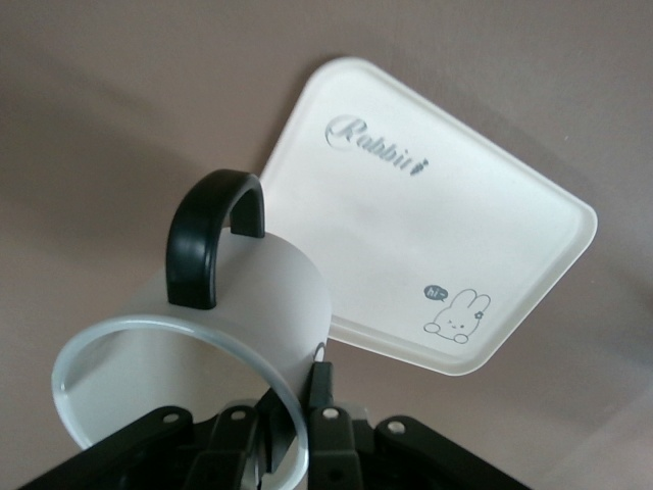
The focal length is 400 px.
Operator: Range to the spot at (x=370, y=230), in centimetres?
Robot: 33.7 centimetres
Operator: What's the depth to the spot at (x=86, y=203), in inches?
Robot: 11.4 inches
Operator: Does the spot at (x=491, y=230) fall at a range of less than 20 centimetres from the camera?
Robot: No
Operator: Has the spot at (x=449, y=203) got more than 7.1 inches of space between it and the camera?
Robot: Yes
